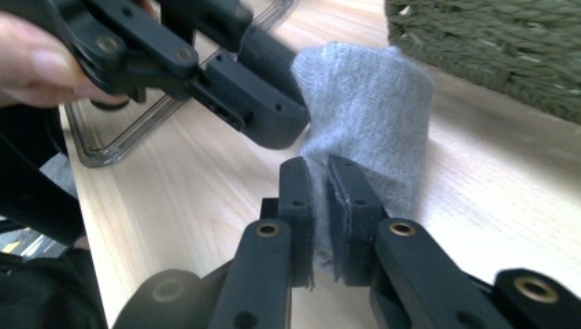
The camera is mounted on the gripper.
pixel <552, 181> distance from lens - 10.2 cm
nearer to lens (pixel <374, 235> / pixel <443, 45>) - pixel <374, 235>
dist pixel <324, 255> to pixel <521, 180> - 7.7 cm
